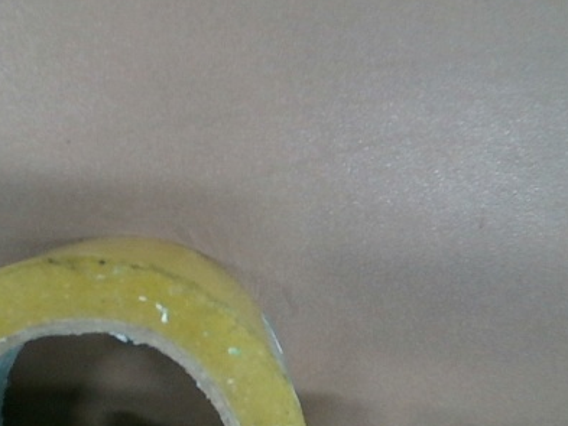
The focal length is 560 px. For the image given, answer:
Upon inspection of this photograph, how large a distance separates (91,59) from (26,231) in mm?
52

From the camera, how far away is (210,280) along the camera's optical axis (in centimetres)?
13.8

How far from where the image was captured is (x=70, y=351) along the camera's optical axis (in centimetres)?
15.9

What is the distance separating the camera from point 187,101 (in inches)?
6.09

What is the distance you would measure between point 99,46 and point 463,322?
12.9cm

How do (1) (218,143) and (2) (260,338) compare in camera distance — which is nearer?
(2) (260,338)

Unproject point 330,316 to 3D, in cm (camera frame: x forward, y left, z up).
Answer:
(16.2, -1.3, -3.0)

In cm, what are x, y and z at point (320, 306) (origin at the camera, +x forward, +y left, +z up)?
(16.2, -1.0, -2.7)

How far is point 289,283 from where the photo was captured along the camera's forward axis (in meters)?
0.161

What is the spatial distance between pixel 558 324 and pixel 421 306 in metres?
0.041

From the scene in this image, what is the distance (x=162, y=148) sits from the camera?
0.509 feet

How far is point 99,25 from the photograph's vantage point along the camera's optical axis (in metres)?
0.152

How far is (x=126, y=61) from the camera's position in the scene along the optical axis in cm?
15.3

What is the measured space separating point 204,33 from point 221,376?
9.1cm

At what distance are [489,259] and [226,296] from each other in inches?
3.10

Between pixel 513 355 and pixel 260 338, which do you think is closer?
pixel 260 338

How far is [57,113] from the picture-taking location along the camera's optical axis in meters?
0.152

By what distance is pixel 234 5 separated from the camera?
0.154m

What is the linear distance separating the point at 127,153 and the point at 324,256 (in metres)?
0.062

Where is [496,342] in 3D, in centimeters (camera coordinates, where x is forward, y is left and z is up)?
(16.5, -6.2, -3.8)
